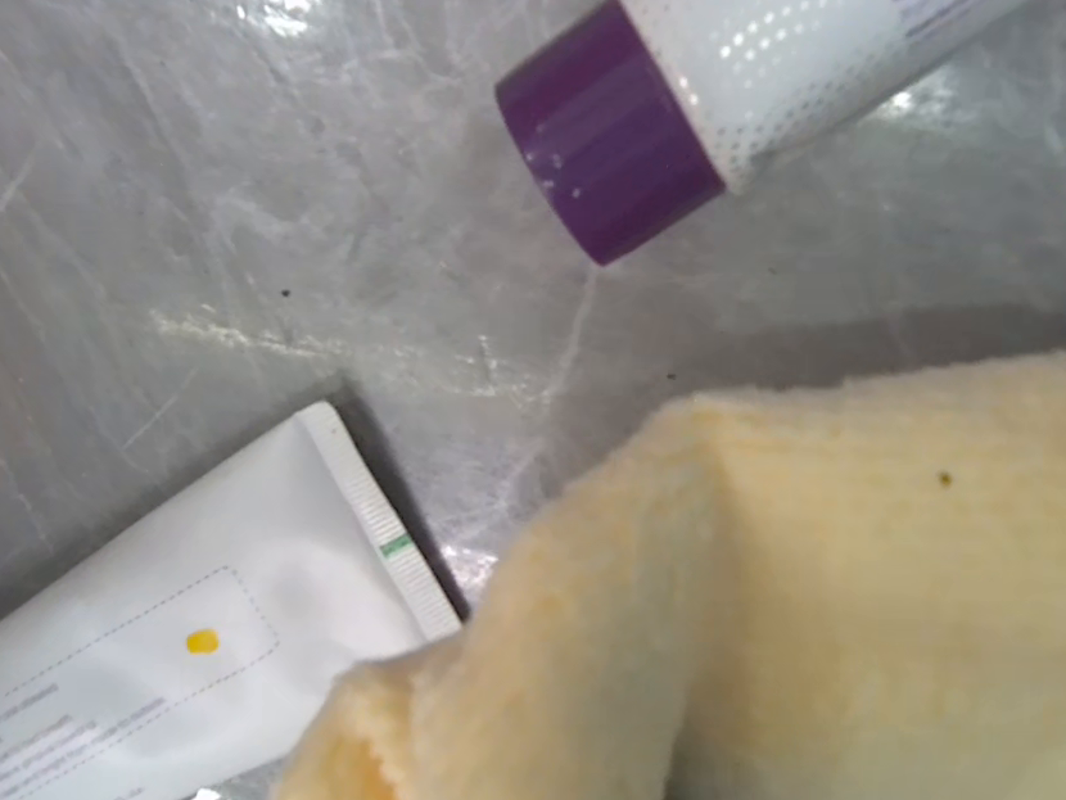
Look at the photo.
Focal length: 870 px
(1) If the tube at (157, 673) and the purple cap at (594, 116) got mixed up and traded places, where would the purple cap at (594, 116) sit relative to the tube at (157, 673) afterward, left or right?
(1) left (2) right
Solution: (1)
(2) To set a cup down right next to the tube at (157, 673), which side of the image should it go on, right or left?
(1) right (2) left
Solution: (2)
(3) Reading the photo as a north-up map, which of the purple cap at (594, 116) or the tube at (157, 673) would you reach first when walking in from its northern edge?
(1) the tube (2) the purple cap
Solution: (2)
